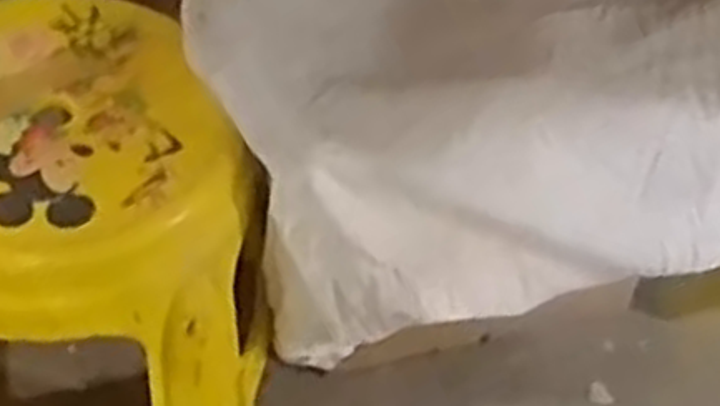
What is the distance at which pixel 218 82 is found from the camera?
2.737ft

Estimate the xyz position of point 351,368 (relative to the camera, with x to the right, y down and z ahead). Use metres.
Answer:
(-0.008, 0.149, 1.070)

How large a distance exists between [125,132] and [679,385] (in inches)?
21.98

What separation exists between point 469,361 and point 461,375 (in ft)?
0.051

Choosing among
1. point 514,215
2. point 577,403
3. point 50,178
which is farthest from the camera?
point 577,403

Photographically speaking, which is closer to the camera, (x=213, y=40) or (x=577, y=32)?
(x=213, y=40)

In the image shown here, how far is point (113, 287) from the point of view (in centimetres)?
78.8

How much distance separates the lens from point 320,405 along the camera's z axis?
1.049m

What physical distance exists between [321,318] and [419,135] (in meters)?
0.170

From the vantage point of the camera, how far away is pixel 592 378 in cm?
108.2

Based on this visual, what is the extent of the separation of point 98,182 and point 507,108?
29.8 cm

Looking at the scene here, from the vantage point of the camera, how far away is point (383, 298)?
2.834 ft

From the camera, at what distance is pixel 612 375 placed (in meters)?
1.083

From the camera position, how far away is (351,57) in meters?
0.882

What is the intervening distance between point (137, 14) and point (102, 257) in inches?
9.01

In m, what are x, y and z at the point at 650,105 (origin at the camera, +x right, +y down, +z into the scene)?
(0.221, -0.074, 0.892)

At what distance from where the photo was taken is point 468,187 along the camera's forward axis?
85.6 cm

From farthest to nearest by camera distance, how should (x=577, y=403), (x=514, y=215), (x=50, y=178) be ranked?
(x=577, y=403)
(x=514, y=215)
(x=50, y=178)

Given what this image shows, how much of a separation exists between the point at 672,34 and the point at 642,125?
0.105m

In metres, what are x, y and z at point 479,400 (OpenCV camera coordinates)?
(0.107, 0.176, 1.063)

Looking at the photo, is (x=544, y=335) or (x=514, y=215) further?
(x=544, y=335)

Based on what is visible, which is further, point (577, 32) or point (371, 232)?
point (577, 32)

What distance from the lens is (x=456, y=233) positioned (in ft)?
2.863
